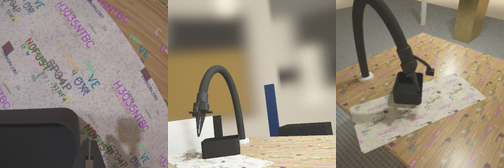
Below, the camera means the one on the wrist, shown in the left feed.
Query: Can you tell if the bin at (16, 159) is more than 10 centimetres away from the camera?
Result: Yes.
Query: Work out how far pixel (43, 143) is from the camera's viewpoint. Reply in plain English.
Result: Pixel (43, 143) sits about 19.6 centimetres away.
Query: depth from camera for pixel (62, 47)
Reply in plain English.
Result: It's 20.3 centimetres away.
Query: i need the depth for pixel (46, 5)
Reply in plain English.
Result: About 20.4 centimetres.
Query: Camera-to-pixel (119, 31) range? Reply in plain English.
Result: Depth: 20.7 centimetres.
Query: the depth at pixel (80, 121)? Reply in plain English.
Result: Close to 20.2 centimetres.
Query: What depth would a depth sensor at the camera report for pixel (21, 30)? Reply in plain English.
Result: Approximately 20.1 centimetres.
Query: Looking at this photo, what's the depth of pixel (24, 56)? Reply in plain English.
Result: About 20.1 centimetres.
